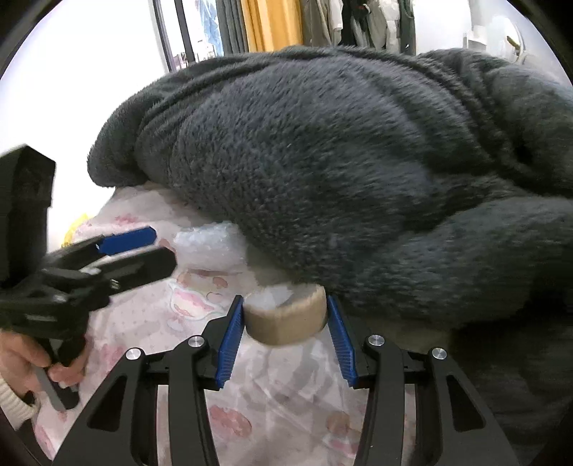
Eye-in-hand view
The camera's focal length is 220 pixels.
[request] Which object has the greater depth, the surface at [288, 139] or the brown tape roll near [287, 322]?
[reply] the surface at [288, 139]
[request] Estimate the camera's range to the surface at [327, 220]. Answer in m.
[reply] 0.117 m
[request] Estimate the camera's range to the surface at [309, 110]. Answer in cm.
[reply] 11.8 cm
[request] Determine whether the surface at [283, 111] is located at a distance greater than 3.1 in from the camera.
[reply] yes
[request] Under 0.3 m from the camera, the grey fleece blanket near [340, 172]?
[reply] yes
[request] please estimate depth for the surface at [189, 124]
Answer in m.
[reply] 0.168 m
